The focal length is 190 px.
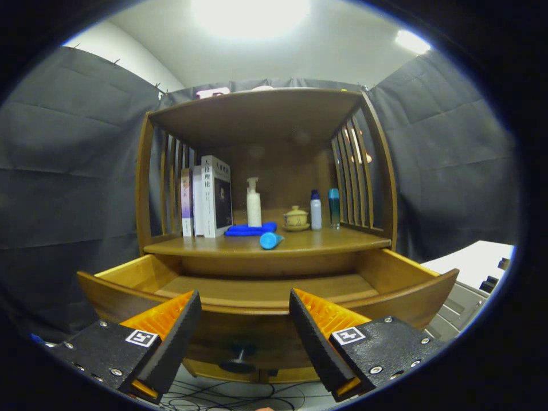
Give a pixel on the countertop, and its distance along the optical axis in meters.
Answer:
(329, 243), 0.376 meters

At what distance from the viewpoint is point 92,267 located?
0.535 metres

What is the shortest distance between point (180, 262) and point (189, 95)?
147.3 cm

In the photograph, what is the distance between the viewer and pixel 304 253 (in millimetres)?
334

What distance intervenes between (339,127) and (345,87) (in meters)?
1.091

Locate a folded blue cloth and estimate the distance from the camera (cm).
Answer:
[249, 230], 55.1 cm

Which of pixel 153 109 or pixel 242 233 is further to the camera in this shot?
pixel 153 109

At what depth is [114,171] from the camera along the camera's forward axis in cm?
76.3

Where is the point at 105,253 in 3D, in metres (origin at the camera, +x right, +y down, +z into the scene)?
(-0.850, 0.278, 0.644)

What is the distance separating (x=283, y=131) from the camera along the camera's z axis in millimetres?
607

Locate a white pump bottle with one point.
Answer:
[253,203]

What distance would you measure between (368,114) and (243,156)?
1.691ft

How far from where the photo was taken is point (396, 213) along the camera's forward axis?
12.61 inches

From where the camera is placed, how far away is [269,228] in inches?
21.77

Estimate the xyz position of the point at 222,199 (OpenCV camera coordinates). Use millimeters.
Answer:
(-168, -22, 594)

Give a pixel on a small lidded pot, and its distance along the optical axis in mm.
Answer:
(296, 218), 577 mm

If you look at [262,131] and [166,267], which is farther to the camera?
[262,131]

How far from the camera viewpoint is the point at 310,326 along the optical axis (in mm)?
86

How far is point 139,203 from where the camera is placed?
345mm

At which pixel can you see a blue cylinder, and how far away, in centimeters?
[270, 240], 35.1 centimeters

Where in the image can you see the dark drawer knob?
(240, 357)

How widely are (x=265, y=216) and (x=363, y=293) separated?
47.6 centimetres

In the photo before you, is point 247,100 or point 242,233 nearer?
point 247,100
